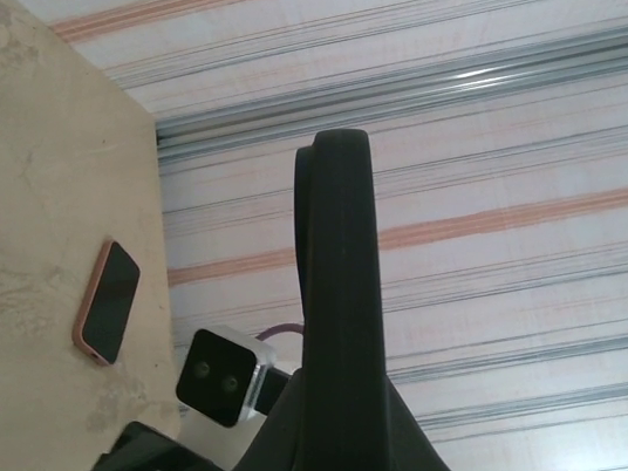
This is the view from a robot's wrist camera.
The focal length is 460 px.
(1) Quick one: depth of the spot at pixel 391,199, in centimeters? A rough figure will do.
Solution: 79 cm
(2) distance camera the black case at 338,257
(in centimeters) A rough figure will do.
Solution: 7 cm
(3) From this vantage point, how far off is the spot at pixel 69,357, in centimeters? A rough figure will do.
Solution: 49 cm
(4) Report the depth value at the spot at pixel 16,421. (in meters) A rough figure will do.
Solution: 0.41 m
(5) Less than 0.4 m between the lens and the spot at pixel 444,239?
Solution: No
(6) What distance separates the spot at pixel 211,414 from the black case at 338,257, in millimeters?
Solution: 193 mm
